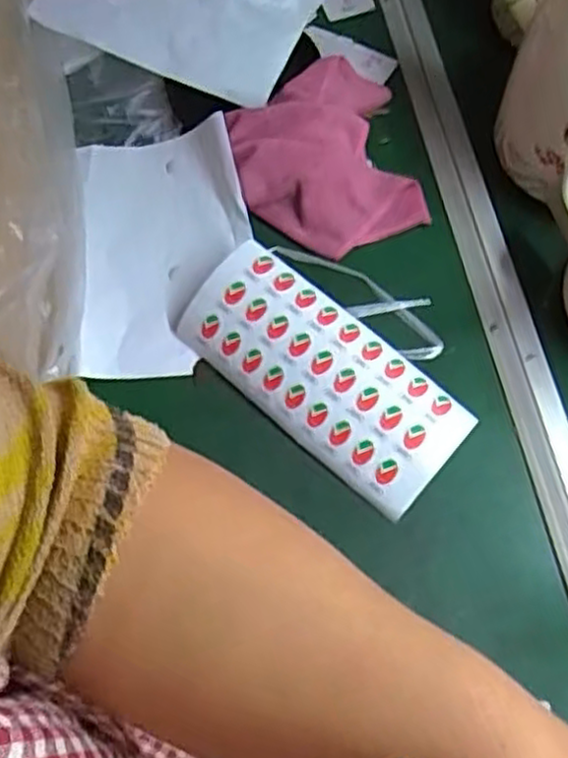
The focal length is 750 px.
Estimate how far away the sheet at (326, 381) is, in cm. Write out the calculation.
Edge pixels: (203, 282), (435, 477)
Real span ≈ 23.2 cm
Span in the image = √((435 - 203)² + (477 - 282)²) = 303 px
Distance = focal length · real span / span in the image = 750 · 23.2 / 303 = 57.4 cm
